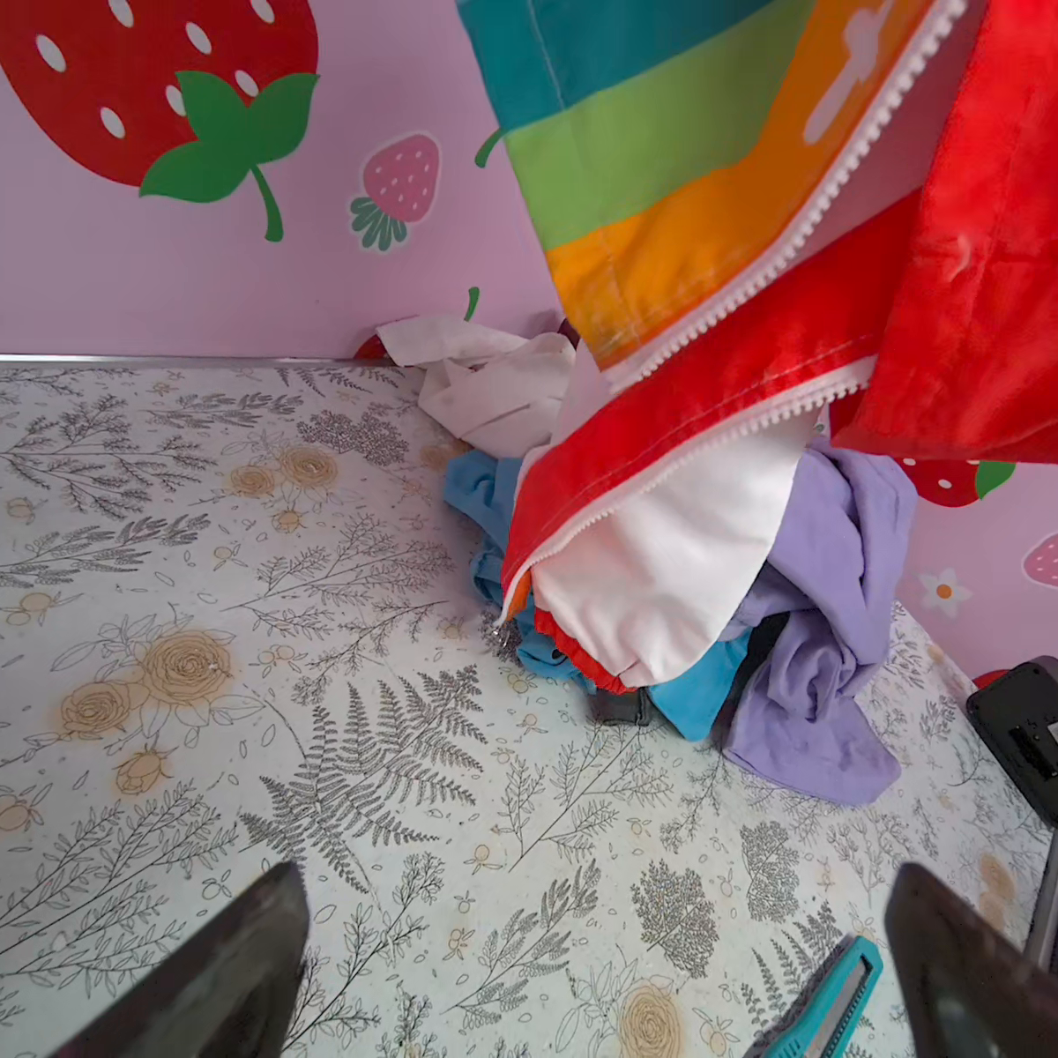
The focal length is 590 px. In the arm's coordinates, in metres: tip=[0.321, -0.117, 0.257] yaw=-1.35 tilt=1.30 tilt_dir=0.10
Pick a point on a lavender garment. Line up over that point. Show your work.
Lavender garment: at (805, 740)
Going straight down, the gripper lands: below the picture
Offset right in the picture ≈ 0.288 m
Offset up in the picture ≈ 0.214 m
Picture right, in the arm's axes = (cos(yaw), sin(yaw)) = (cos(-1.35), sin(-1.35)) = (0.219, -0.976)
Picture up, in the arm's axes = (-sin(yaw), cos(yaw)) = (0.976, 0.219)
Move = offset right · picture right + offset up · picture up = 0.288 · (0.219, -0.976) + 0.214 · (0.976, 0.219) = (0.272, -0.234) m
Goal = tip + move = (0.321, -0.117) + (0.272, -0.234) = (0.593, -0.351) m
Length of the move = √(0.272² + (-0.234)²) = 0.359 m
Lined up to begin with (within 0.02 m)? 0.359 ≥ 0.02, so no
